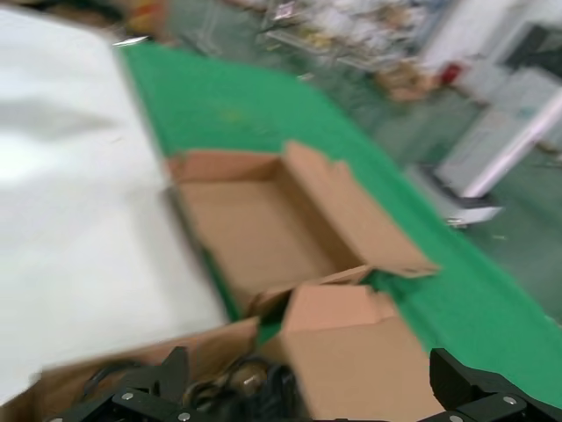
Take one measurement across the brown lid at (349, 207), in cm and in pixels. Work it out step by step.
Real size ≈ 31.2 cm
Edges: (291, 142), (411, 277)
Size in the image = √((411 - 291)² + (277 - 142)²) = 181 px
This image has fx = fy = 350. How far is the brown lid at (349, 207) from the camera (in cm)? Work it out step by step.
Depth = focal length · real size / size in the image = 350 · 31.2 / 181 = 60.3 cm
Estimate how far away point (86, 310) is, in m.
0.326
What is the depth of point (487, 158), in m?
2.200
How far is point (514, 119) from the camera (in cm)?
206.1
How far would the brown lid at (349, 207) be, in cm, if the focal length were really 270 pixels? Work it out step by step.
Depth = focal length · real size / size in the image = 270 · 31.2 / 181 = 46.5 cm
